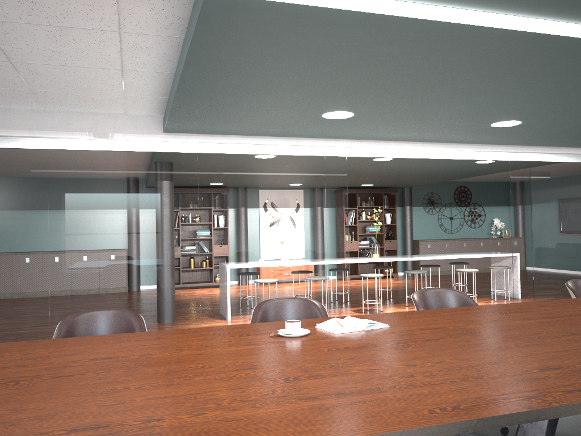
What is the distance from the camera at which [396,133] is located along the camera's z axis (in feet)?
15.5

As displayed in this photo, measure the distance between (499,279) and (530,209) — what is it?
268 centimetres

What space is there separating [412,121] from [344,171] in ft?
3.52

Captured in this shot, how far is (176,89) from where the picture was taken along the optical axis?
3.11 meters

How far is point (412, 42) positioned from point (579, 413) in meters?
1.75

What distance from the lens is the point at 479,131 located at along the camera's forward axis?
4.76 m

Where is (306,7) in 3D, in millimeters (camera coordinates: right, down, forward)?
(62, -833, 1990)

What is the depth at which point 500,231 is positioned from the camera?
12717mm

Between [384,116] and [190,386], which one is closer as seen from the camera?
[190,386]

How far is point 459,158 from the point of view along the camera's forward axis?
5.51 metres

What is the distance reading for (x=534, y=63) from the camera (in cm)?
275

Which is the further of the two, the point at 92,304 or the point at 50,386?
the point at 92,304

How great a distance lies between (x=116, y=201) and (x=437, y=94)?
2.84 m

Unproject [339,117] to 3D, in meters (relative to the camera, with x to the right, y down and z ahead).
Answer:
(0.38, -0.79, 3.92)

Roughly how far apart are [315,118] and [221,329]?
2.24 m

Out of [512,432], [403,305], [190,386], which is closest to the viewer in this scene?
[190,386]

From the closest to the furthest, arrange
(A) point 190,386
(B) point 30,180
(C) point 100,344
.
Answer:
(A) point 190,386
(C) point 100,344
(B) point 30,180

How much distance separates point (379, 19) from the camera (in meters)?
2.12

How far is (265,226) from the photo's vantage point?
4.86 metres

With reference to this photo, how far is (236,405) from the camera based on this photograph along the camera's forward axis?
4.27 feet

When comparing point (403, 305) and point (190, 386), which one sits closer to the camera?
point (190, 386)

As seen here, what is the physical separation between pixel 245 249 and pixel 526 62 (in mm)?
2918

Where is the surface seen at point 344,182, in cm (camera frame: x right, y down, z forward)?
(55, -36, 513)
